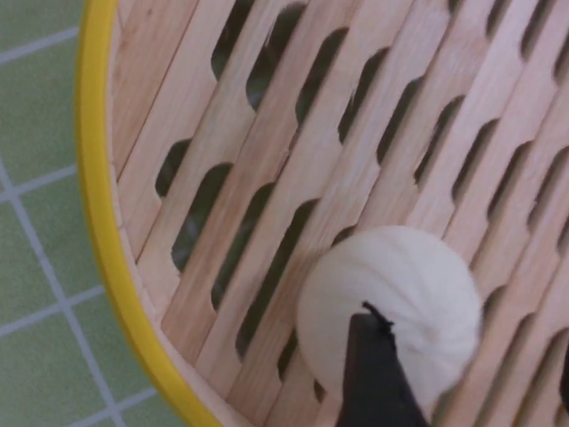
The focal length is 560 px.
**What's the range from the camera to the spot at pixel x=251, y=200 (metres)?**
Measured from the camera, the spot at pixel x=251, y=200 is 0.171 metres away.

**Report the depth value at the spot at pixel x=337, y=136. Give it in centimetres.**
The range from the camera to the spot at pixel x=337, y=136 is 17.4 centimetres.

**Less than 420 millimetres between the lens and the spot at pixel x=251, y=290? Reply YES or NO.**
YES

